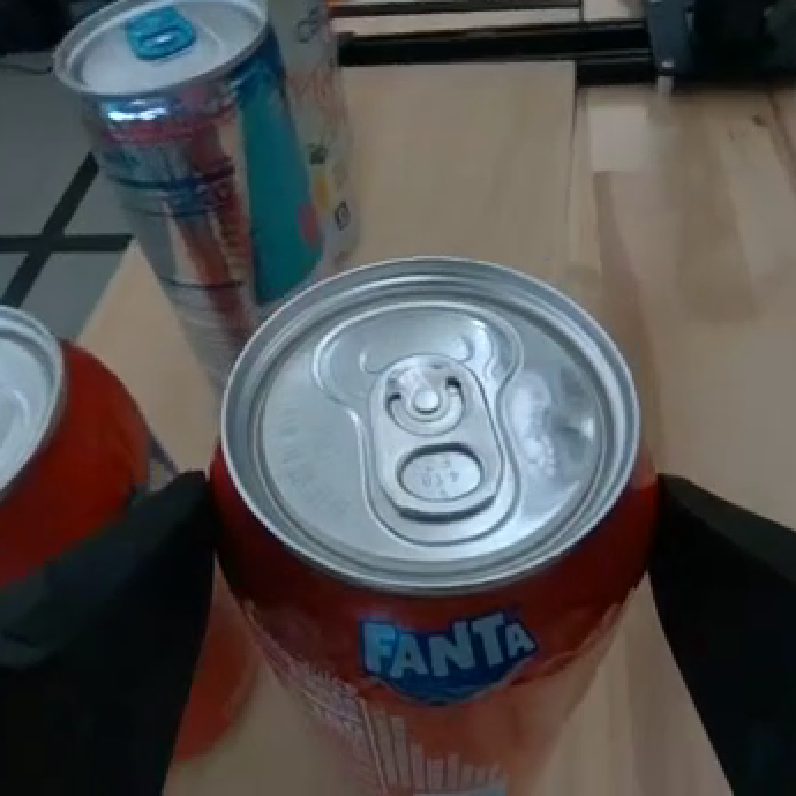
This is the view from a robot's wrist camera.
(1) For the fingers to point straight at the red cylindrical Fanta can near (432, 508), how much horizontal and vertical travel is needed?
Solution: 0.4 centimeters to the left, then 1.3 centimeters up.
